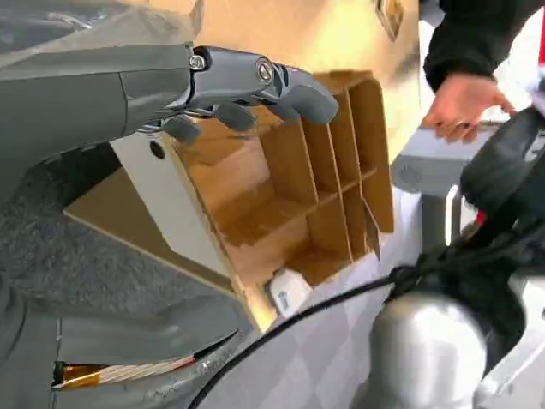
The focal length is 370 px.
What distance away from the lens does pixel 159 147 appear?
1.130 feet

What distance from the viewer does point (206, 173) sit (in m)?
0.33

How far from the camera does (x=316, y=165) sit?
1.155 feet

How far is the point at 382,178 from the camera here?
14.89 inches

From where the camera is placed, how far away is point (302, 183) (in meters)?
0.35

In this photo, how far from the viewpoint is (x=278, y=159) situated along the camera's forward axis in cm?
35.0

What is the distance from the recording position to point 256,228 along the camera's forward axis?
13.72 inches

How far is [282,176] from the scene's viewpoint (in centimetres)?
36.2
